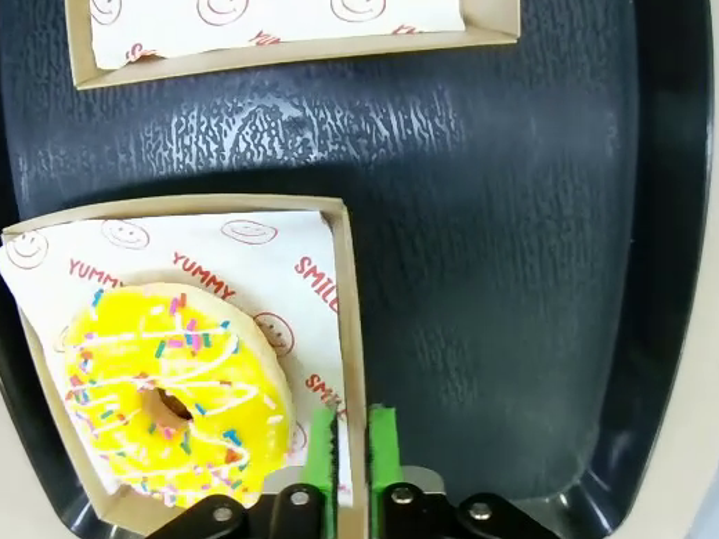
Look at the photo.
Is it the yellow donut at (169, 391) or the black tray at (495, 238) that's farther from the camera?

Measured from the camera, the farther of the yellow donut at (169, 391) and the black tray at (495, 238) is the black tray.

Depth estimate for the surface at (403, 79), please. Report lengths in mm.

Looking through the camera, the surface at (403, 79) is about 162 millimetres away.

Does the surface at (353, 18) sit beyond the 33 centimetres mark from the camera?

no

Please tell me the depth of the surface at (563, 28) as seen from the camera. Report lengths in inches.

The distance from the camera to the surface at (563, 28) is 6.1 inches.

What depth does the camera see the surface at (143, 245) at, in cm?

Relative to the camera, the surface at (143, 245) sits at a depth of 14.3 centimetres.

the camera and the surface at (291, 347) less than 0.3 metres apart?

yes

